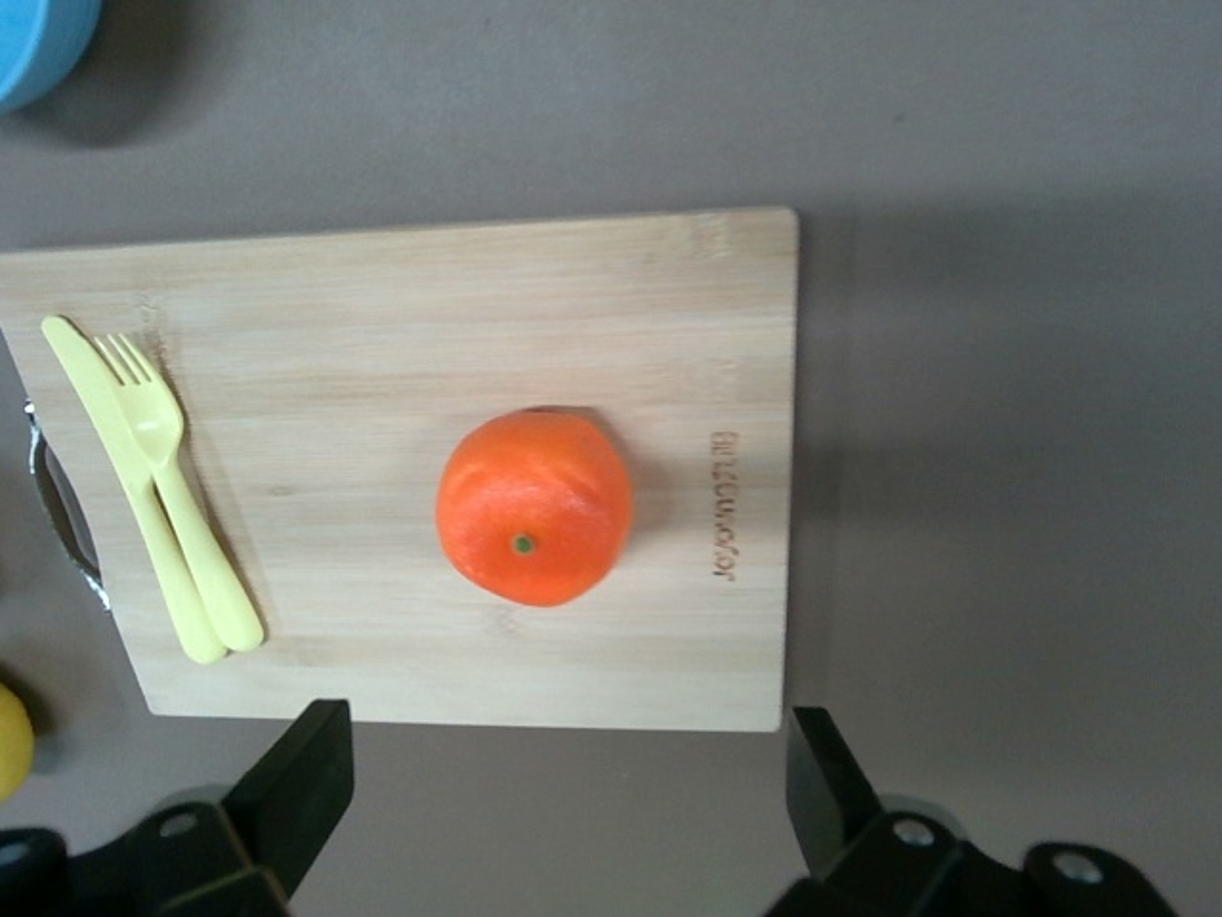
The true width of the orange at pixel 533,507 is 7.4 centimeters.
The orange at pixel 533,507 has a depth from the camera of 25.8 centimeters.
